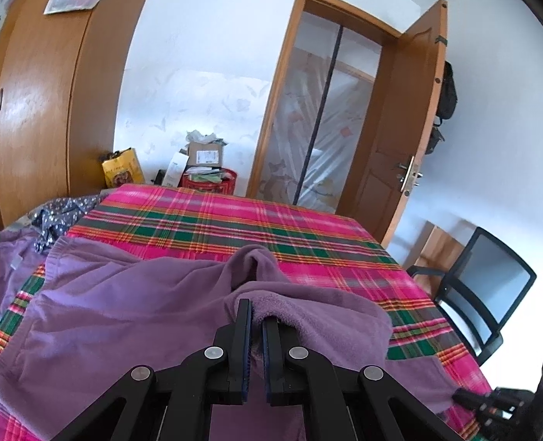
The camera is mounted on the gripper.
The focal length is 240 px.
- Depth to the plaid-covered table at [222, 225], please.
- 19.9 in, roughly.
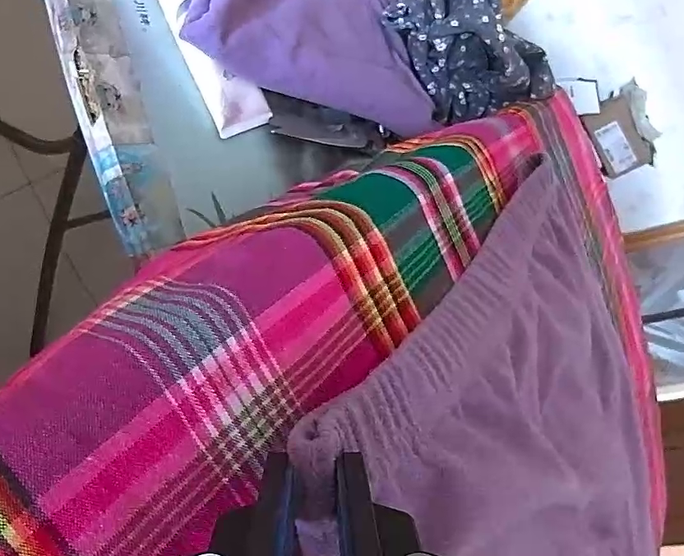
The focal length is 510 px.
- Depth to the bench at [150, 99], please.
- 10.4 in, roughly.
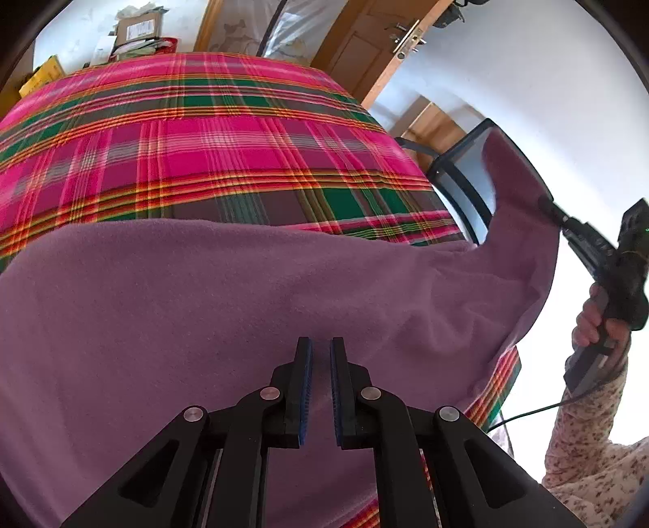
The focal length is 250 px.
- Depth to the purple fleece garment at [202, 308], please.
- 4.6 in, roughly.
